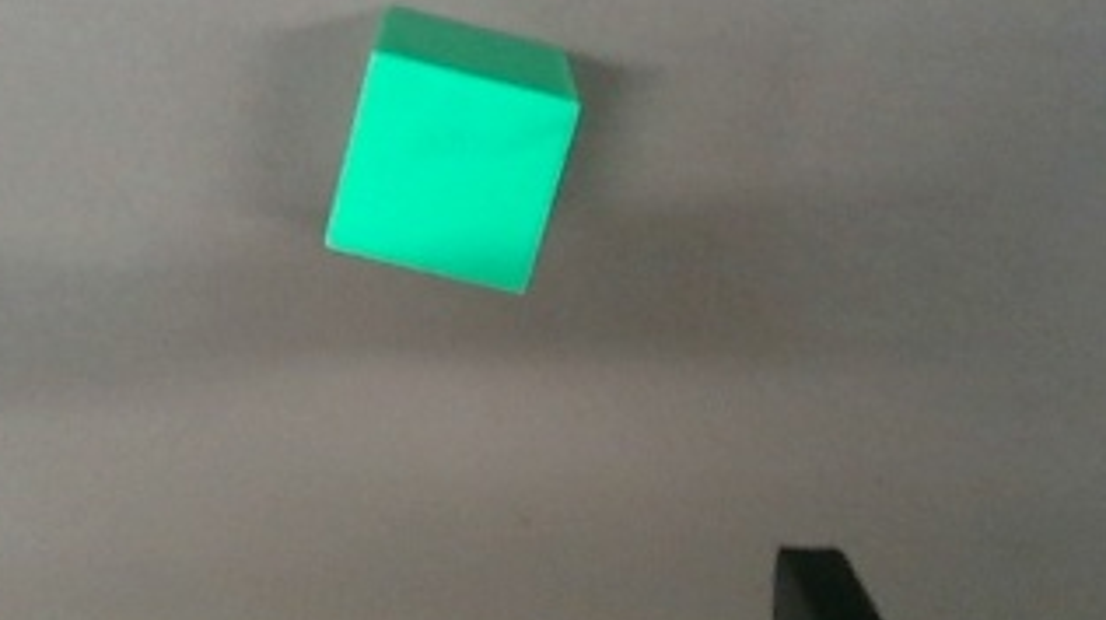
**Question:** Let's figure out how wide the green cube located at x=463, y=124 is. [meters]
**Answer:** 0.033

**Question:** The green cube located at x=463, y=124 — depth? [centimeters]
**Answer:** 21.3

